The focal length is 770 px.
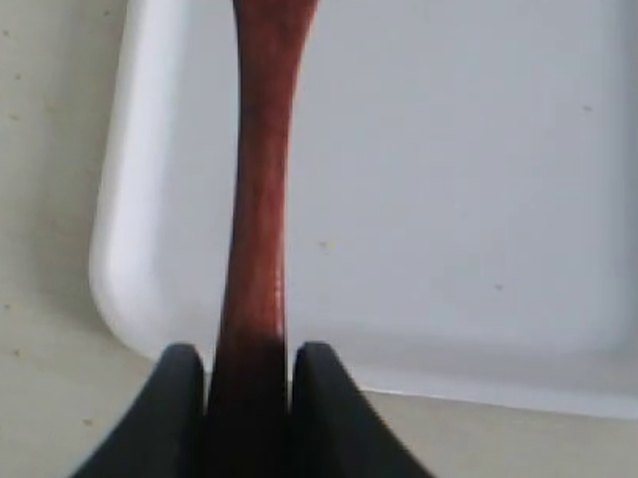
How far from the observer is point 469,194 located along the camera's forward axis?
0.853ft

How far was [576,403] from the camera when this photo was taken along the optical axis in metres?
0.244

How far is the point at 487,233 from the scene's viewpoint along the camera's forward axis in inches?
10.15

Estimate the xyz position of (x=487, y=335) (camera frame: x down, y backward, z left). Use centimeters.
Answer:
(3.0, -25.1, -5.2)

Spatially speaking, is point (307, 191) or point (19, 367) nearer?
point (19, 367)

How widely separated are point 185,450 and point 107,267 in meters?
0.153

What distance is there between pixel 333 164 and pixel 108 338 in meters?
0.092

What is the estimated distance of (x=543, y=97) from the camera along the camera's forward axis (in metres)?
0.271

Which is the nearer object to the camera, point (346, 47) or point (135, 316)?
point (135, 316)

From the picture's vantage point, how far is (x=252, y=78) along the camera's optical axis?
115 millimetres

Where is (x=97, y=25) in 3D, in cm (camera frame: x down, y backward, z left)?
(-7.3, -25.7, 7.6)

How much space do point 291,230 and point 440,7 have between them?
9.8 centimetres

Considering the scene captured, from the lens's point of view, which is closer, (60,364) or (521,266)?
(60,364)

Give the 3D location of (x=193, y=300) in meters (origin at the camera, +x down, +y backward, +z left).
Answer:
(0.019, -0.240, 0.039)

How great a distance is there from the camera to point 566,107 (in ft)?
0.891

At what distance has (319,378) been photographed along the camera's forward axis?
10.4 cm

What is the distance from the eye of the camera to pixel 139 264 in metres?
0.238

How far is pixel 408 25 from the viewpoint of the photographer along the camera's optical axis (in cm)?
27.1

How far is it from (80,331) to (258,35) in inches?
5.85

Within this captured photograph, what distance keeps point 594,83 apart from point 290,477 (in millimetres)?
212

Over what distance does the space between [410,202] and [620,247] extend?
6.9 centimetres
